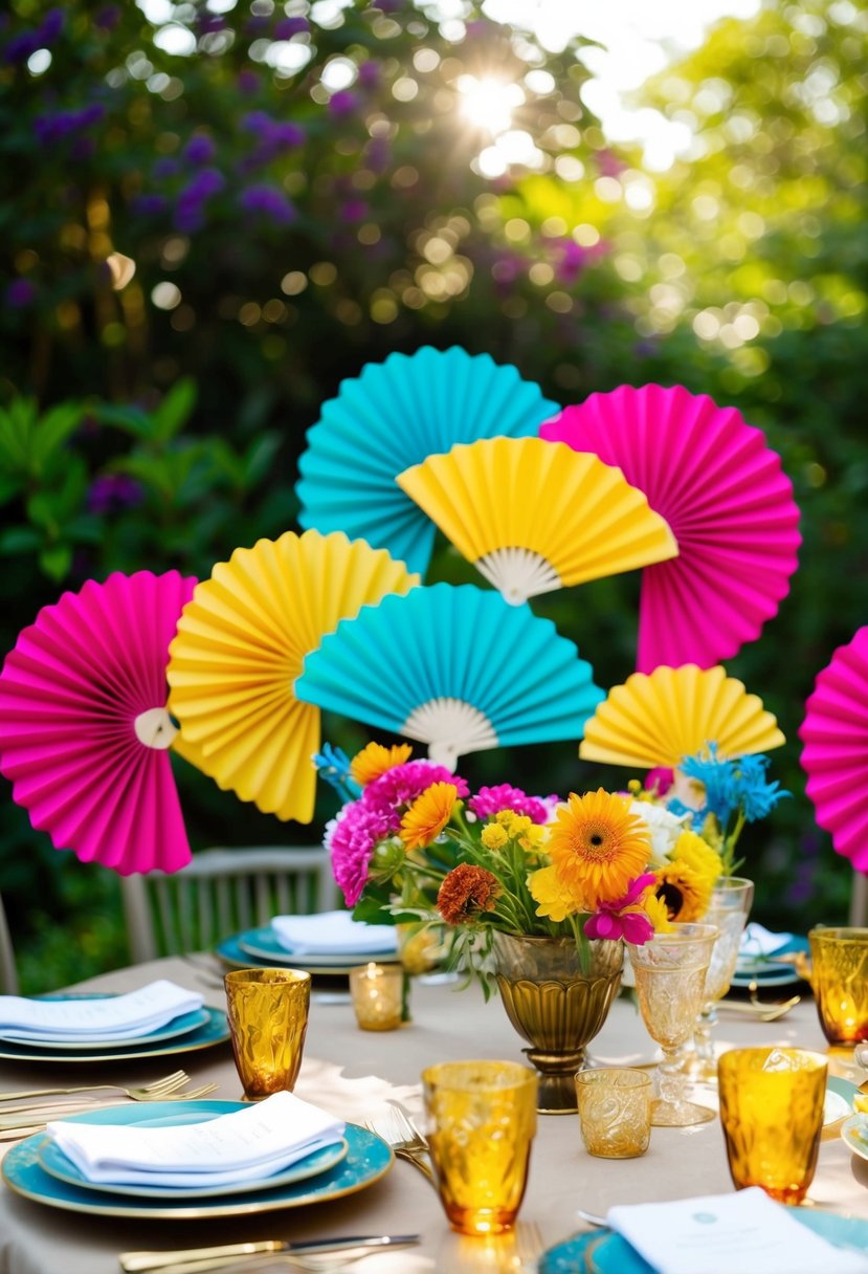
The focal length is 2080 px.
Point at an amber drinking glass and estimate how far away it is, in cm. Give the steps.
Position in the image: (672, 1010)
Edges: (672, 1125), (674, 924)
Size in pixels = √((674 − 672)² + (1125 − 924)²) = 201 px
True size ≈ 16.1 cm
Depth = focal length × true size / size in pixels = 2080 × 16.1 / 201 = 166.6 cm
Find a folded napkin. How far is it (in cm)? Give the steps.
Position in the image: (199, 1145)
Edges: (66, 1156), (341, 1133)
Size in pixels = √((341 − 66)² + (1156 − 1133)²) = 276 px
True size ≈ 19.6 cm
Depth = focal length × true size / size in pixels = 2080 × 19.6 / 276 = 147.7 cm
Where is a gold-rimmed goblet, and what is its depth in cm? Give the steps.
Position in the image: (718, 971)
Edges: (697, 1080), (736, 877)
Size in pixels = √((736 − 697)² + (1080 − 877)²) = 207 px
True size ≈ 18.2 cm
Depth = focal length × true size / size in pixels = 2080 × 18.2 / 207 = 182.9 cm
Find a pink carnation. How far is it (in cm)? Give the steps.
Position in the image: (406, 788)
Edges: (364, 803), (455, 774)
Size in pixels = √((455 − 364)² + (803 − 774)²) = 96 px
True size ≈ 8.0 cm
Depth = focal length × true size / size in pixels = 2080 × 8.0 / 96 = 173.3 cm
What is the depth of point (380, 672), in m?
1.838
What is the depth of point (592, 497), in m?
1.913
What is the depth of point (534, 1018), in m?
1.663
